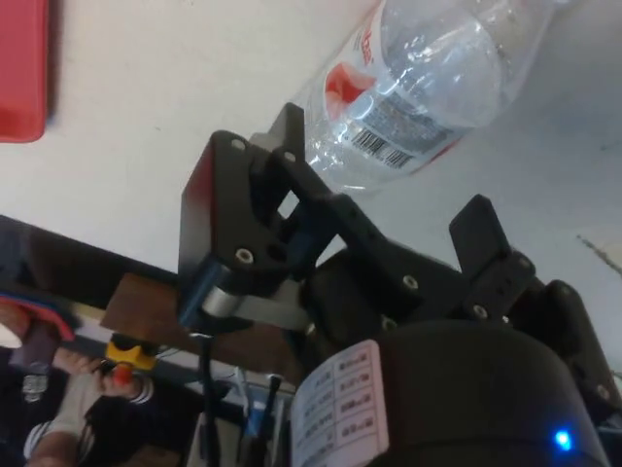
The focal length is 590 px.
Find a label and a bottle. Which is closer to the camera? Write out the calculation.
Label: pixel (385, 126), depth ≈ 25.6 cm
Bottle: pixel (429, 70), depth ≈ 22.9 cm
Comparison: 22.9 < 25.6
Closer: bottle
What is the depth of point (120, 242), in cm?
61.6
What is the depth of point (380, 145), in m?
0.267
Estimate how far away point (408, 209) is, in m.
0.434
